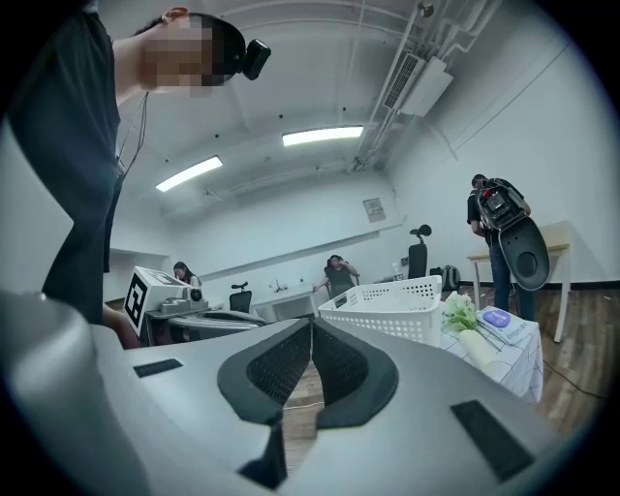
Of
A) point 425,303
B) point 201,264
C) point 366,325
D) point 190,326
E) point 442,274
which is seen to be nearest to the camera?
point 190,326

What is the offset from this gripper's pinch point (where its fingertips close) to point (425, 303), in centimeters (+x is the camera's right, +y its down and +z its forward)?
(40.8, 14.1, 31.2)

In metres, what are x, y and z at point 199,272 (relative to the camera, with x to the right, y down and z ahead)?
(-2.657, 0.578, 2.964)

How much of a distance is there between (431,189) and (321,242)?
2432 millimetres

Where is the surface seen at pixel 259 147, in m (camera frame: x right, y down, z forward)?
(-0.947, -1.839, 2.288)

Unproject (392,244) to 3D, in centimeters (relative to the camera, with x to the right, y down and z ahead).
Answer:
(189.5, -8.7, 314.1)

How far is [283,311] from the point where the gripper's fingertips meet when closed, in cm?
328.1

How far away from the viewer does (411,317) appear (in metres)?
0.26

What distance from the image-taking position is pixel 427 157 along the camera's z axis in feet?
6.50

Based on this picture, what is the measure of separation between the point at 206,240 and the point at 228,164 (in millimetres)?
1808

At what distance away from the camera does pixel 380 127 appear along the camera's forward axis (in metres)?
2.15

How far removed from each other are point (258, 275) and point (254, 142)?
2.61 meters

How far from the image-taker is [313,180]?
10.699ft

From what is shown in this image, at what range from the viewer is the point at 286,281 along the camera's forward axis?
120.75 inches

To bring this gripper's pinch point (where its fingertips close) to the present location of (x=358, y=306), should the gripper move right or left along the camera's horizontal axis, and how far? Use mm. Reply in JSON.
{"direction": "right", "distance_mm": 215}

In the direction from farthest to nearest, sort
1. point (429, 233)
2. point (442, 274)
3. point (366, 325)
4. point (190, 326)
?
point (442, 274)
point (429, 233)
point (366, 325)
point (190, 326)

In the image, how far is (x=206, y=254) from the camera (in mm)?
3013

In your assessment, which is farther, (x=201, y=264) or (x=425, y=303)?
(x=201, y=264)

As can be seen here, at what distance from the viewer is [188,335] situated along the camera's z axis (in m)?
0.10

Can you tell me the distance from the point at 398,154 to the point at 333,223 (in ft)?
7.15

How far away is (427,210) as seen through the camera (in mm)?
2390

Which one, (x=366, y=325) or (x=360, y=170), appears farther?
(x=360, y=170)

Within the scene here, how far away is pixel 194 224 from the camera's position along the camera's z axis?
3.07 meters

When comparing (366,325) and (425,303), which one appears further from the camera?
(425,303)

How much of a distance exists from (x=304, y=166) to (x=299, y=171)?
165mm

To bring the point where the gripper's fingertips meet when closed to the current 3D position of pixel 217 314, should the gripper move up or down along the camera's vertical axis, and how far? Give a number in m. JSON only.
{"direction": "down", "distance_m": 0.032}

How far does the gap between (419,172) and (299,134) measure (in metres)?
2.35
